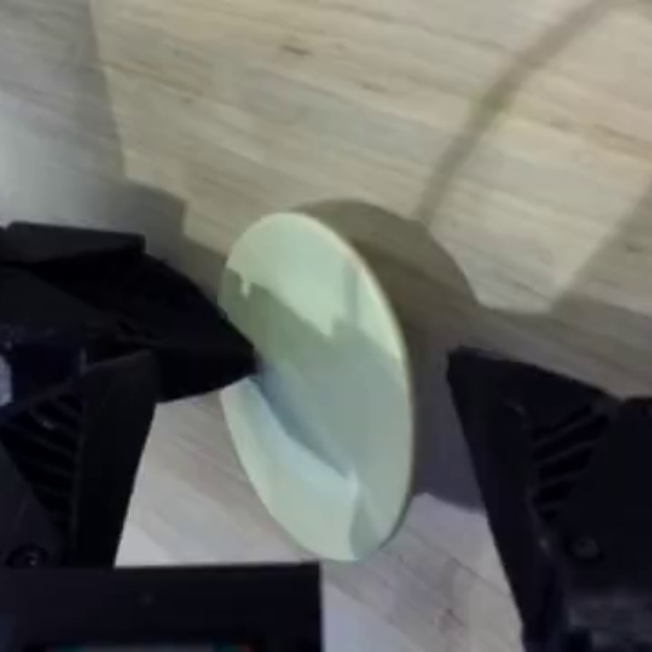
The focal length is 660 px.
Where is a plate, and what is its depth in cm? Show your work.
Position in the image: (323, 384)
Edges: (300, 213), (332, 557)
Span in the image = √((332 − 300)² + (557 − 213)²) = 345 px
Real span ≈ 11.4 cm
Depth = focal length × real span / span in the image = 660 × 11.4 / 345 = 21.8 cm
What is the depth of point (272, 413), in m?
0.242
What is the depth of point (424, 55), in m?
0.197
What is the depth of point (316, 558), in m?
0.274
